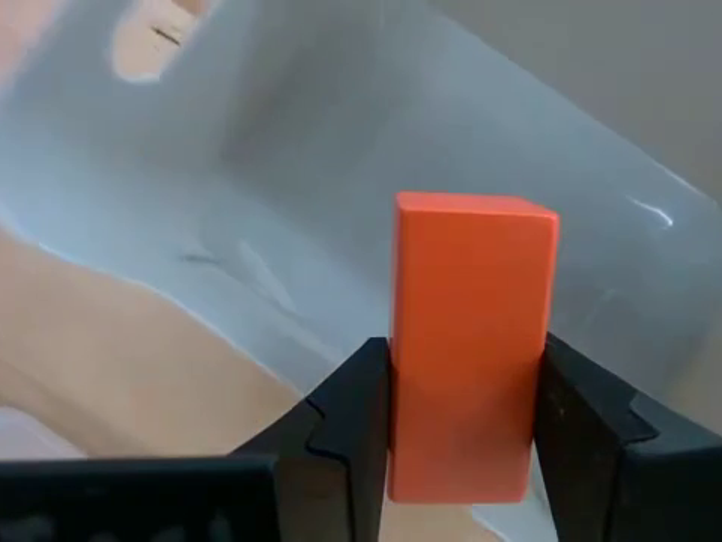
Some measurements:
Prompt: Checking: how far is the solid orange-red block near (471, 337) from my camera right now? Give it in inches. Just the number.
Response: 3.4

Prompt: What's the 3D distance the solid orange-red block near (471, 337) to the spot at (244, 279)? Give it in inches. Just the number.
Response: 4.4

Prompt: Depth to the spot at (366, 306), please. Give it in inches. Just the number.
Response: 6.9

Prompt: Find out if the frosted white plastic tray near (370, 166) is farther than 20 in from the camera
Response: No.

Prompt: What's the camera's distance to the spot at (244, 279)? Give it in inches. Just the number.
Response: 7.1

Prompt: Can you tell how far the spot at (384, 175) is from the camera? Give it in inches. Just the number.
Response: 7.0

